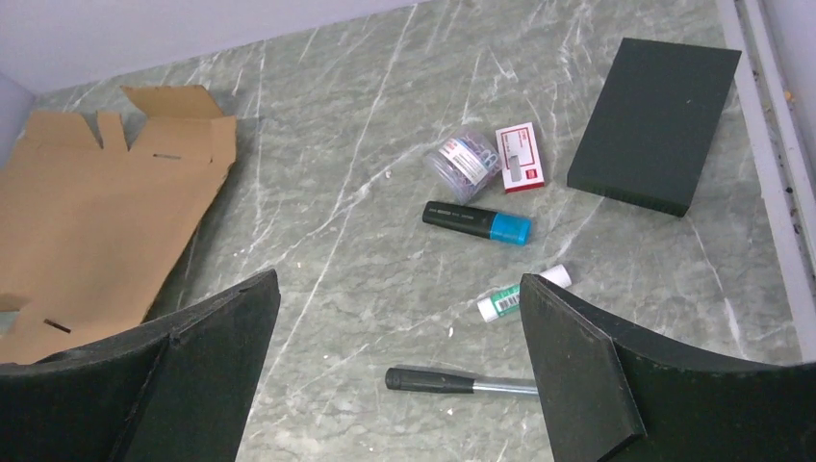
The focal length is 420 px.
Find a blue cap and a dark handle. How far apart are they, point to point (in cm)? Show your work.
Blue cap: at (511, 226), depth ~ 38.4 cm
Dark handle: at (403, 379), depth ~ 37.1 cm
Difference across the image ~ 16.8 cm
Depth difference = 38.4 - 37.1 = 1.3 cm
Straight-line distance = sqrt(difference across the image**2 + depth difference**2) = sqrt(16.8**2 + 1.3**2) = 16.9 cm
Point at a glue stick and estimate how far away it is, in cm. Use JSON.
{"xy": [499, 303], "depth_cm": 36.1}
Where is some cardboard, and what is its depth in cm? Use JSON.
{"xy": [103, 204], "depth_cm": 61.1}
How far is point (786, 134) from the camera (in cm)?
35.9
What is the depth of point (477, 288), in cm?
39.1
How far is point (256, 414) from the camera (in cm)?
41.6
